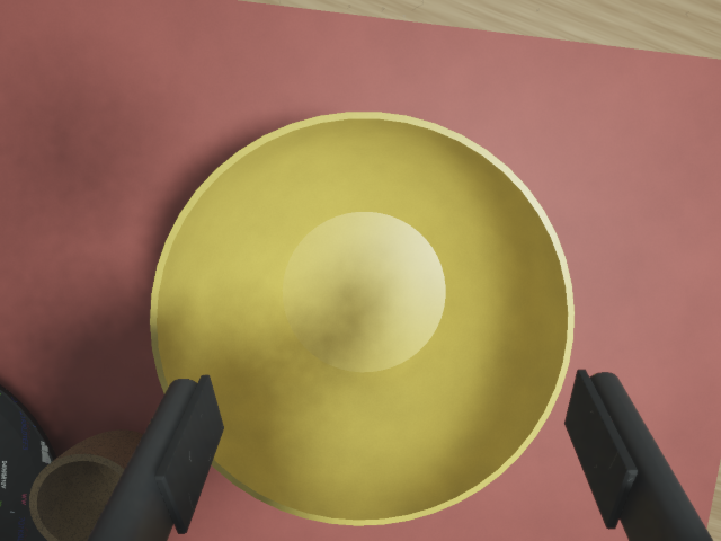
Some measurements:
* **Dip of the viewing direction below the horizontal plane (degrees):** 82
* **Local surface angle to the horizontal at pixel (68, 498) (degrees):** 83
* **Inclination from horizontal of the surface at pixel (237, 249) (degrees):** 60
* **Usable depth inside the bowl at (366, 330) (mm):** 82
